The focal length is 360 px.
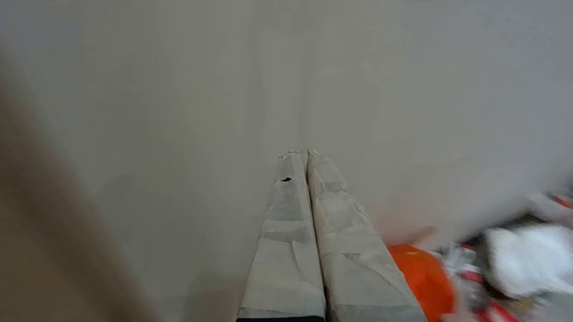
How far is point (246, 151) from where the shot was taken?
549 millimetres

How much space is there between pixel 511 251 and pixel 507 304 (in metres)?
0.154

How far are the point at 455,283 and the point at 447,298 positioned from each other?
0.203 metres

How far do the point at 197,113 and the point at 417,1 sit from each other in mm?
342

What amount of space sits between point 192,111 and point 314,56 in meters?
0.182

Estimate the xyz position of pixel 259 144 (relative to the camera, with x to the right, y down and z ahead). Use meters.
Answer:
(-0.041, -0.025, 0.554)

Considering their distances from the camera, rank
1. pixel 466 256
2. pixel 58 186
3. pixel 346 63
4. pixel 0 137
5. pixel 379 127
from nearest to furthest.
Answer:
pixel 0 137, pixel 58 186, pixel 346 63, pixel 379 127, pixel 466 256

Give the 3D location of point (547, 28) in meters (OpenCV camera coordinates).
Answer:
(0.475, -0.241, 0.683)

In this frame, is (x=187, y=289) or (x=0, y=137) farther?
(x=187, y=289)

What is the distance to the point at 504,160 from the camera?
953 millimetres

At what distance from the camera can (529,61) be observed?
72.3cm

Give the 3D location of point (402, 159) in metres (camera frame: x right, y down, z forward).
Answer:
(0.236, -0.002, 0.747)

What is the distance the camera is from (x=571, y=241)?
1117 millimetres

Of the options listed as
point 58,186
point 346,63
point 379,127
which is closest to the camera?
point 58,186

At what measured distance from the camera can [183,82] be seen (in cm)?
43.9

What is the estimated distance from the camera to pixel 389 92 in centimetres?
60.8

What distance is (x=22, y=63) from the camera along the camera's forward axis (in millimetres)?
350

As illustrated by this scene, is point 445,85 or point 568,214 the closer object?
point 445,85

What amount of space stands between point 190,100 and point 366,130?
321 mm

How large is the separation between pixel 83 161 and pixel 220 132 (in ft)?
0.588

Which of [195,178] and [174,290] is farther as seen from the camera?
[174,290]

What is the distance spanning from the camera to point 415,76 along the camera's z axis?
2.004 ft

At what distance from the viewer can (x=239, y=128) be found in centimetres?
51.9
